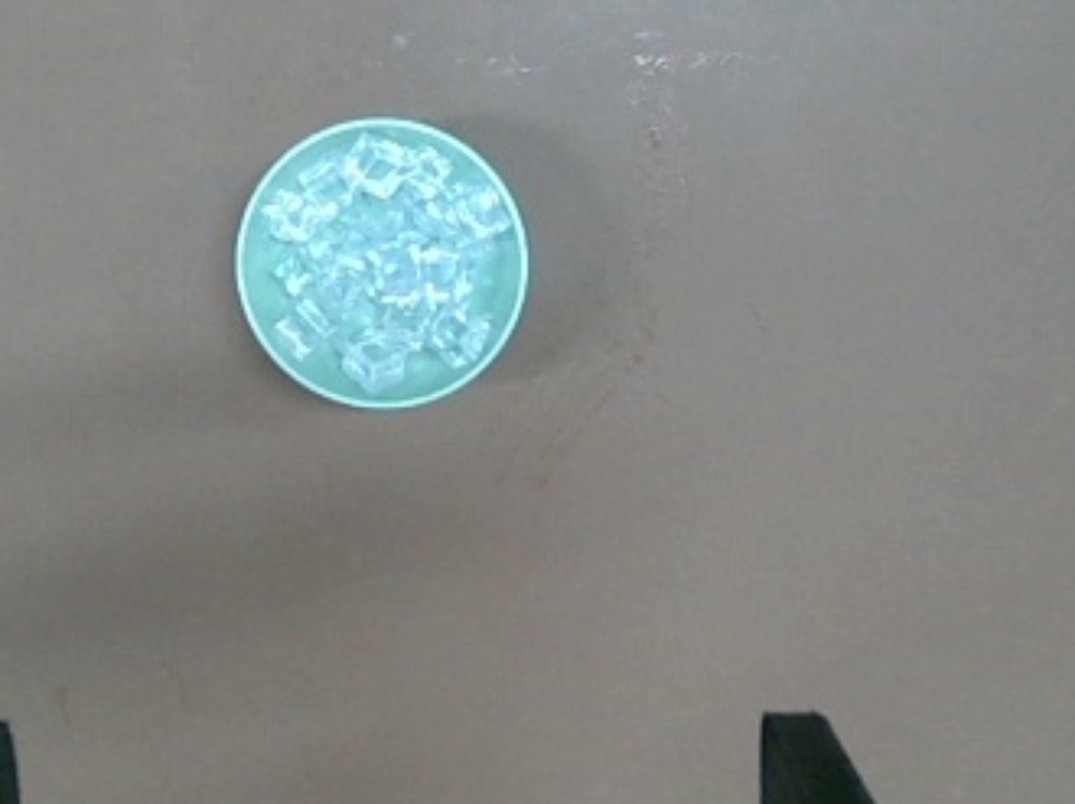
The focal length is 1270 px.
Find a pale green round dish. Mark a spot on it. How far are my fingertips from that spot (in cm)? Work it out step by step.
Where the fingertips would meet: pixel (389, 740), depth: about 16.4 cm
Pale green round dish: pixel (268, 320), depth: about 58.9 cm
Ahead = object depth - fingertip depth = 58.9 - 16.4 = 42.5 cm
Right of the fingertips: about -8.4 cm
Down from the fingertips: about -4.2 cm
Distance = sqrt(ahead^2 + right^2 + down^2) = sqrt(42.5^2 + (-8.4)^2 + (-4.2)^2) = 43.5 cm
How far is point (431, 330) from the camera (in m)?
0.59
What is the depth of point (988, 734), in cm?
65.6
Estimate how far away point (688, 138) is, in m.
0.62
